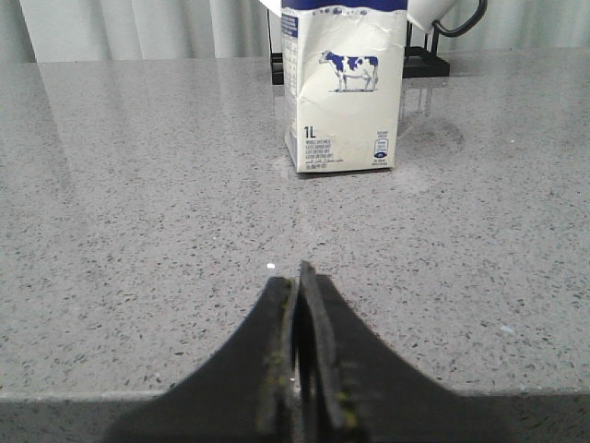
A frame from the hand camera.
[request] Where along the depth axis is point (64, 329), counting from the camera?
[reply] 0.201 m
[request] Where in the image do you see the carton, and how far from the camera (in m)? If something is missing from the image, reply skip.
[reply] (343, 102), 0.303 m
